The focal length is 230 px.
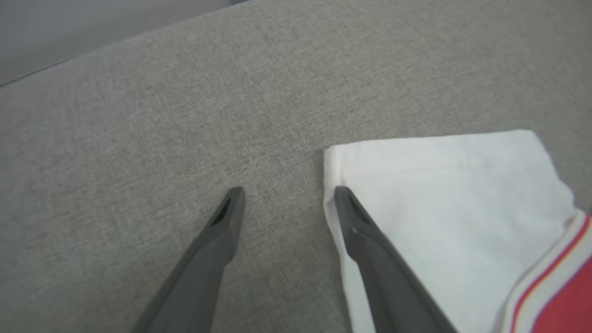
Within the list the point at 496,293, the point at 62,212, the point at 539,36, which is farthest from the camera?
the point at 539,36

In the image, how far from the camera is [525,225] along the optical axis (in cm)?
11.9

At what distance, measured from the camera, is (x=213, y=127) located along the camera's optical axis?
4.07 inches

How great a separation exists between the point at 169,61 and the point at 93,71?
0.037m

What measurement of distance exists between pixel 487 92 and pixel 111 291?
220 mm

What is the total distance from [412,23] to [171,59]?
0.145 meters

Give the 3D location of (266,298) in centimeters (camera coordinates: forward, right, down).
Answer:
(9.1, -1.2, 4.9)

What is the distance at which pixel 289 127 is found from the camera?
4.23 inches

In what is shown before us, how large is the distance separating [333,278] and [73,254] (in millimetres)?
102

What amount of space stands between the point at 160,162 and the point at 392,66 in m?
0.129

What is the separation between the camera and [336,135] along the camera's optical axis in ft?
0.363

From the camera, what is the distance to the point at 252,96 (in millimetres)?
111

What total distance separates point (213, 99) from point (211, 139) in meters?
0.022

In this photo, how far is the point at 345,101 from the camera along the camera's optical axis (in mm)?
116

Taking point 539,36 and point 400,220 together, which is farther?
point 539,36

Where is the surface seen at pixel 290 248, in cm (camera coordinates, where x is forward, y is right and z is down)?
(9.6, -0.2, 3.1)

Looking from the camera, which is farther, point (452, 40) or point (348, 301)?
point (452, 40)

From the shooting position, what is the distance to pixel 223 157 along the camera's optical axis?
99 mm

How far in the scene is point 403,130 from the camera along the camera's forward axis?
119mm

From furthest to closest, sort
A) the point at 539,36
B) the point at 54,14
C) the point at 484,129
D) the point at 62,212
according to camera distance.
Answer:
the point at 54,14
the point at 539,36
the point at 484,129
the point at 62,212

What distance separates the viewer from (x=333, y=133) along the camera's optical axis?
111 mm

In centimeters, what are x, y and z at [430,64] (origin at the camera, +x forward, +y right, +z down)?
(13.4, 8.1, -6.7)

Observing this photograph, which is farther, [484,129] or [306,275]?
[484,129]
